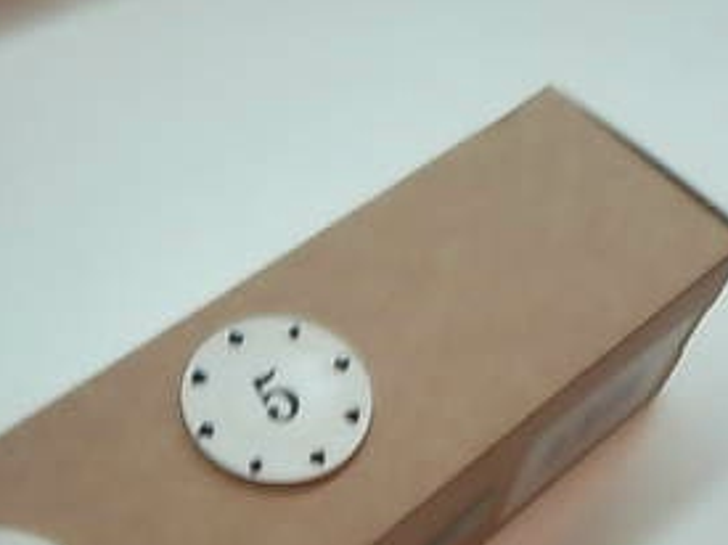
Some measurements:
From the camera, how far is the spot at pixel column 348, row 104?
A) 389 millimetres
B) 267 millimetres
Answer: A
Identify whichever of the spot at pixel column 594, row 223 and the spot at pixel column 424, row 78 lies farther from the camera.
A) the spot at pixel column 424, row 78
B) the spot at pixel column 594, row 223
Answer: A
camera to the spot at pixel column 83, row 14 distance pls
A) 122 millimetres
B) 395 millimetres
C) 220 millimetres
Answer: B
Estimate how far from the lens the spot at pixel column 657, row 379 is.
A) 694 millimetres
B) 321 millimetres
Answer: B
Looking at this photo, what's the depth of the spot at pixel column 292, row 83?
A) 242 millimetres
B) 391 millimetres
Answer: B
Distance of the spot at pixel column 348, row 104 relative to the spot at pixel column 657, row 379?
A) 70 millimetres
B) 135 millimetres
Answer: B
